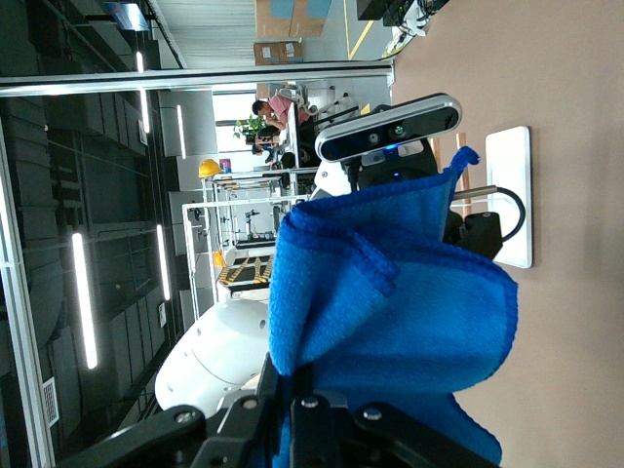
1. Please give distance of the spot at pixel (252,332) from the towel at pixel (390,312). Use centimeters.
The distance is about 27.3 centimeters.
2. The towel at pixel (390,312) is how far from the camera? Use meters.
0.152 meters from the camera.
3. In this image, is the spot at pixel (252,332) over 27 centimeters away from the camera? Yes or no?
yes
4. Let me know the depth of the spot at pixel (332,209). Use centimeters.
That's 14.2 centimeters.
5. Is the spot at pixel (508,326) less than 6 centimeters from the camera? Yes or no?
no
